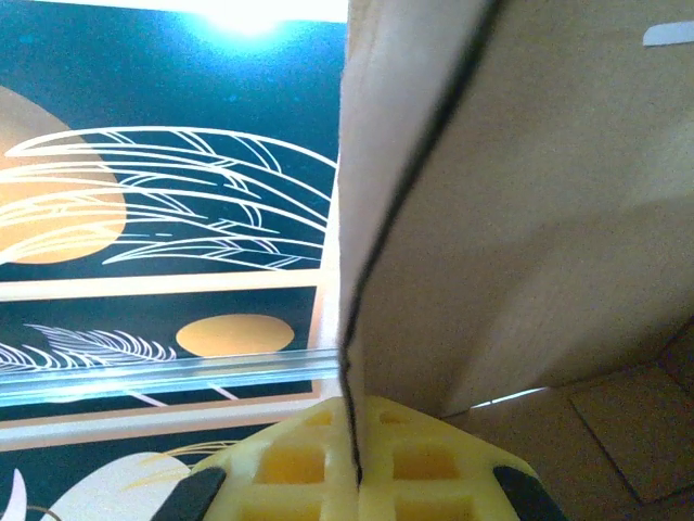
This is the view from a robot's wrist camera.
Q1. delta depth point (174, 437) vs point (355, 431)? Use m.
A1. 0.607 m

Q2. I want the depth gap: how far behind point (267, 263) is point (53, 465)? Use m.
A2. 0.123 m

Q3. Is distance camera to point (36, 363) smaller than 1 m?
A3. Yes

Q4. Report the depth value at point (93, 384). Use m.
A4. 0.681 m

Q5. How far away does point (155, 138) sit from the point where this was shot? Use m.
A5. 0.344 m

